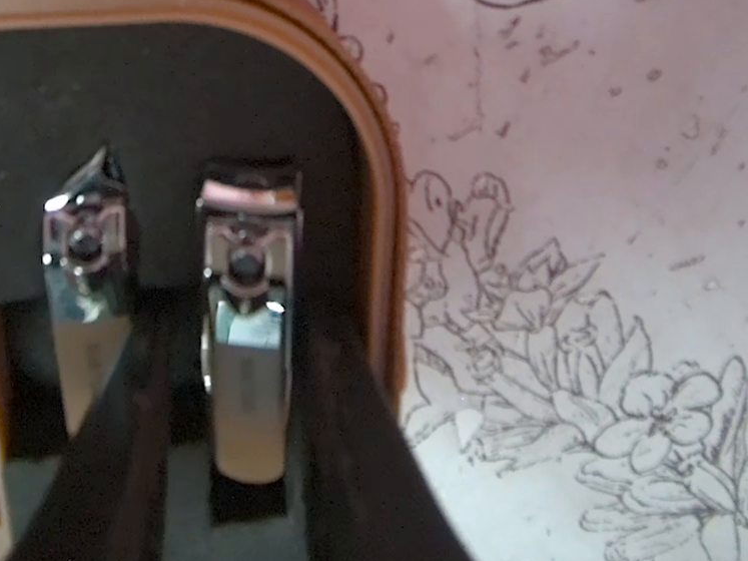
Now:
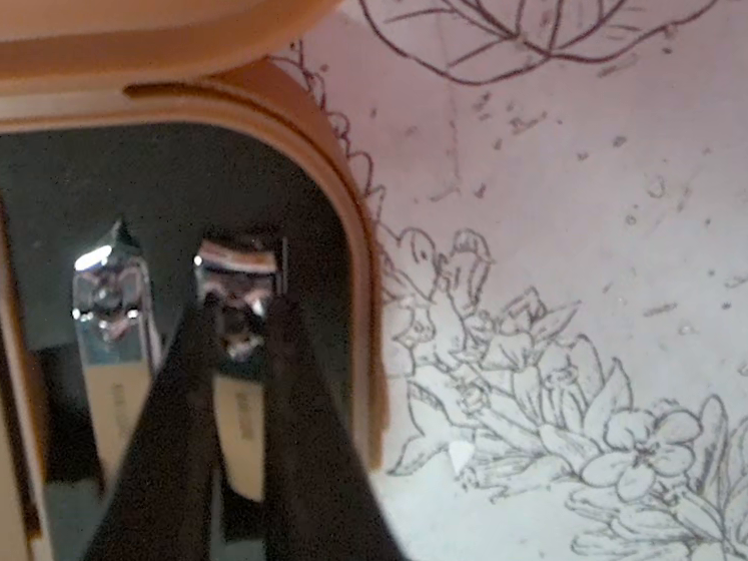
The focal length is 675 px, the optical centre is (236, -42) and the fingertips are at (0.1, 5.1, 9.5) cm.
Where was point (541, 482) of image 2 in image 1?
[551, 454]
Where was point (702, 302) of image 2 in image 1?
[730, 254]
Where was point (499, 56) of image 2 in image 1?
out of view
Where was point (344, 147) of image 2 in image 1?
[356, 77]
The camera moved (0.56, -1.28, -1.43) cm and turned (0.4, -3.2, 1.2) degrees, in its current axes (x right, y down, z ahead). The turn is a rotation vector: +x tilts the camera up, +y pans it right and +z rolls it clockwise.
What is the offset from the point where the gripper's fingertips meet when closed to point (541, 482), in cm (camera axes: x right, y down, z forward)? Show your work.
Match in image 1: (551, 454)
Lens distortion: small
With the camera's turn undone = (551, 454) rotated by (-0.4, 3.2, -1.2) degrees = (611, 468)
Disparity in x = 611 - 541 = 70 px
Pixels from centre = 611 - 236 = 375 px
Depth = (focal length * move right - pixels from centre * move ahead) / disparity = (675 * 0.56 - 375 * (-1.43)) / 70 = (378 - (-536.25)) / 70 = 914.25 / 70 = 13.1 cm
Right of the camera ≈ 5.9 cm
Down from the camera ≈ 9.5 cm
Offset = (right, down, depth) - fingertips = (5.9, 9.5, 13.1) - (0.1, 5.1, 9.5) = (5.8, 4.4, 3.6) cm
Between the fingers? no
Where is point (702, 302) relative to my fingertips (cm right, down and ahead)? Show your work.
Match in image 1: (730, 254)
Lens distortion: small
With the camera's turn undone = (730, 254) rotated by (-0.4, 3.2, -1.2) degrees = (799, 262)
Disparity in x = 799 - 702 = 97 px
Pixels from centre = 799 - 236 = 563 px
Depth = (focal length * move right - pixels from centre * move ahead) / disparity = (675 * 0.56 - 563 * (-1.43)) / 97 = (378 - (-805.09)) / 97 = 1183.09 / 97 = 12.2 cm
Right of the camera ≈ 8.4 cm
Down from the camera ≈ 5.8 cm
Offset = (right, down, depth) - fingertips = (8.4, 5.8, 12.2) - (0.1, 5.1, 9.5) = (8.3, 0.7, 2.7) cm
Between the fingers? no
